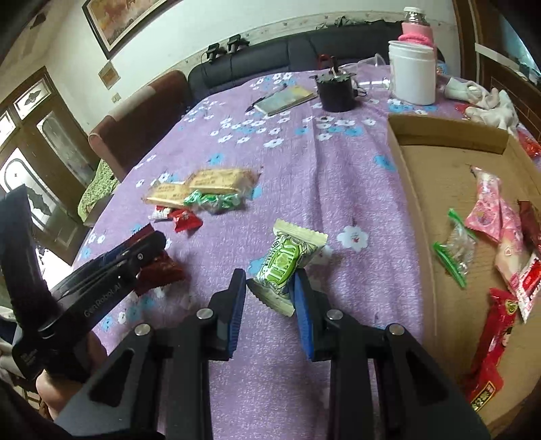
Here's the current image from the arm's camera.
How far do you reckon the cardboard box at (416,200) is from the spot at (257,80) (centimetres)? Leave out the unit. 56.9
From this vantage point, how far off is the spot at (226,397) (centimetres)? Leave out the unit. 10.7
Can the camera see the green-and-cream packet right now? Yep.
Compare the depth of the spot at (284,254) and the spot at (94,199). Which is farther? spot at (94,199)
